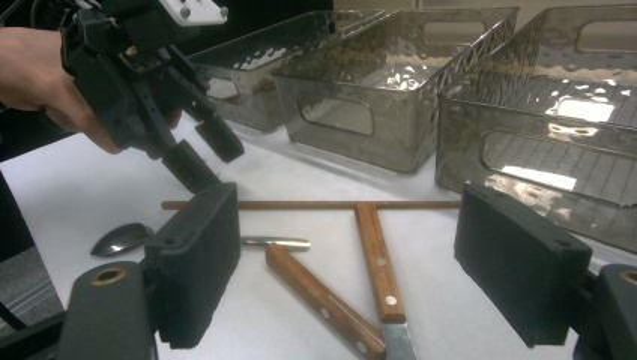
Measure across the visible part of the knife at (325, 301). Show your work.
Real size ≈ 1.4 cm
Edge pixels: (316, 311), (333, 294)
Size in pixels = √((333 - 316)² + (311 - 294)²) = 24 px
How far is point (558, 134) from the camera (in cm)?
17.8
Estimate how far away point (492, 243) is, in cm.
8.4
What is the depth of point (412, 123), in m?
0.249
